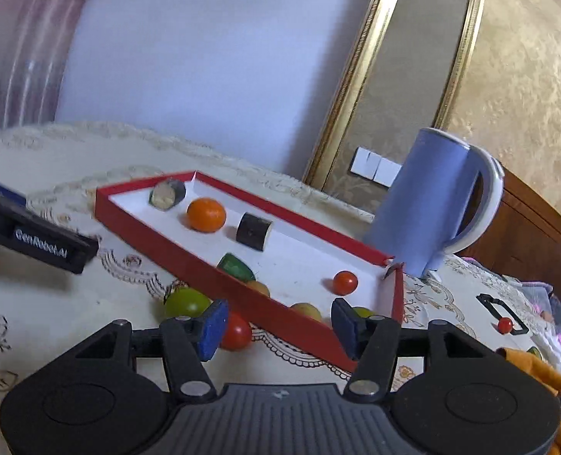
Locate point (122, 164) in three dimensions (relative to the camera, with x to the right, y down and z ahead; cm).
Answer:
(-27.6, -11.2, 44.1)

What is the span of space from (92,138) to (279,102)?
66.0 cm

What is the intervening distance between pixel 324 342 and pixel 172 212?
24.5cm

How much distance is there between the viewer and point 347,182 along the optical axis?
3.158 ft

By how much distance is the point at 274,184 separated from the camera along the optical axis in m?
0.63

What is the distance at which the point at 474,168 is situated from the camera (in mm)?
360

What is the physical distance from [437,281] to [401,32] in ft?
2.88

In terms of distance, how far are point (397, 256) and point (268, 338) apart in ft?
0.97

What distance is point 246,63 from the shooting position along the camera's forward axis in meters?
0.92

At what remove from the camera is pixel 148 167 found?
46.6 cm

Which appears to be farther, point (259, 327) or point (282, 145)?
point (282, 145)

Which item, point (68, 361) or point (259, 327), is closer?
point (68, 361)

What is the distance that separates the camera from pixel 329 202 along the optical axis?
0.65 m

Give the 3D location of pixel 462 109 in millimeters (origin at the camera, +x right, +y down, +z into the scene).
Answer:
(697, -460, 879)

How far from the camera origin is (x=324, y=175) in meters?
0.95

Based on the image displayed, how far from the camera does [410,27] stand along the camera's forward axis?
76.3 centimetres
